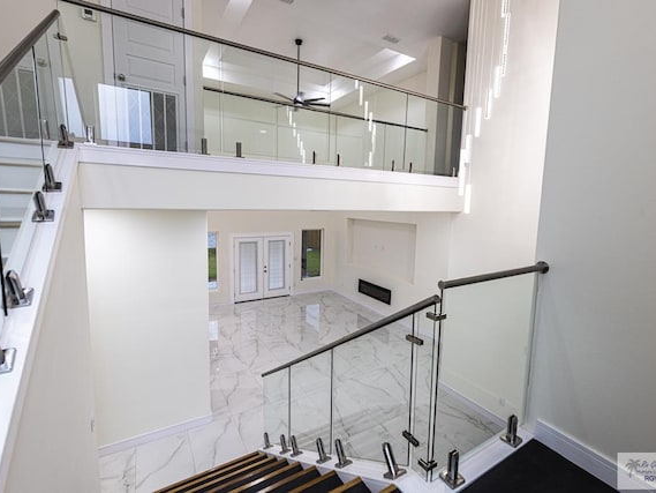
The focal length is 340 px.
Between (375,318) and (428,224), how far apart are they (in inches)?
120

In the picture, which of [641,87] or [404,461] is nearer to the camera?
[641,87]

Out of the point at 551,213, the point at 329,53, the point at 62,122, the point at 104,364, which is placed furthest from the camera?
the point at 329,53

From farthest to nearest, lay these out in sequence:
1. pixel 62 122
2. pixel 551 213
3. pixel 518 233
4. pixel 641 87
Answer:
pixel 518 233, pixel 62 122, pixel 551 213, pixel 641 87

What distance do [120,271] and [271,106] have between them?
276 centimetres

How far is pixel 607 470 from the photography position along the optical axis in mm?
1719

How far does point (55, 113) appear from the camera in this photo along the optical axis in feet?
9.06

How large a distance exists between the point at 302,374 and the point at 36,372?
3950 millimetres

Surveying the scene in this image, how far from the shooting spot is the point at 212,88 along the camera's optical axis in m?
4.20

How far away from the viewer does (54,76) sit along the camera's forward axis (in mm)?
2839

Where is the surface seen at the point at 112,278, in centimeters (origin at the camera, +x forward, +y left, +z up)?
(373, 235, -35)

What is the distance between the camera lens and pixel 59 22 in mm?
3118

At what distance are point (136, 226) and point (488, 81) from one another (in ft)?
16.6

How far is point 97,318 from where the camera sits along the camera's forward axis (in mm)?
3716

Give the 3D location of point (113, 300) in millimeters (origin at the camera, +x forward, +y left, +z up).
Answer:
(3747, 2345, -594)

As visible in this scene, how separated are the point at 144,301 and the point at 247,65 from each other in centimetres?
308

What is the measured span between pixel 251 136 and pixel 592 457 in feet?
13.7

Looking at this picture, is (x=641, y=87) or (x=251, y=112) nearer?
(x=641, y=87)

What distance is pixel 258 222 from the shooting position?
30.4ft

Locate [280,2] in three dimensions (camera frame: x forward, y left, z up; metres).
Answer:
(5.50, 0.76, 3.94)

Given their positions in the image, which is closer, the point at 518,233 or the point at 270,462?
the point at 270,462

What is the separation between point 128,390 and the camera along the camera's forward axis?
393 cm

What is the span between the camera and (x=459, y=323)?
7.13ft
